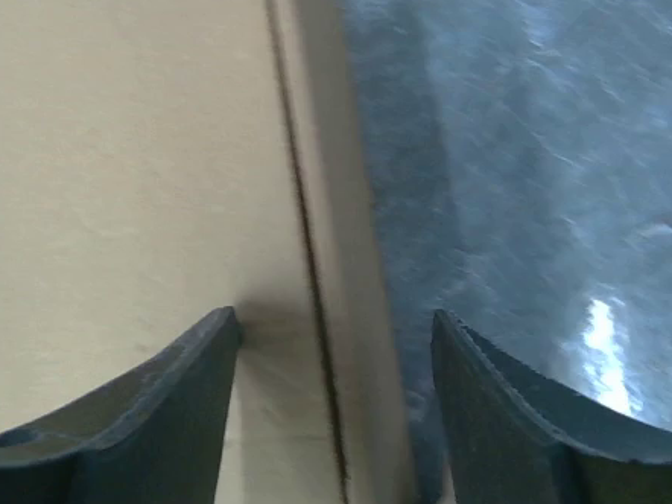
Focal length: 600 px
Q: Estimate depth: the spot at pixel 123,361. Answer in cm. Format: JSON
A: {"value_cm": 15.9}
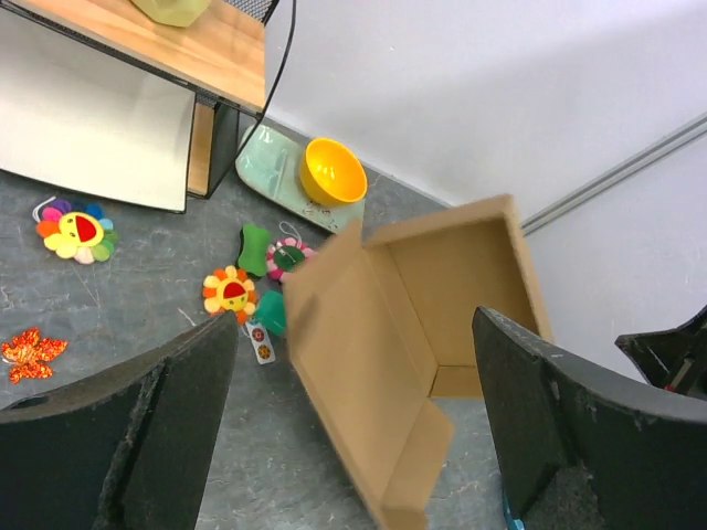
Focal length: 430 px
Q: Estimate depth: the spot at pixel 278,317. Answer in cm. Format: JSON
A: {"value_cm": 52.4}
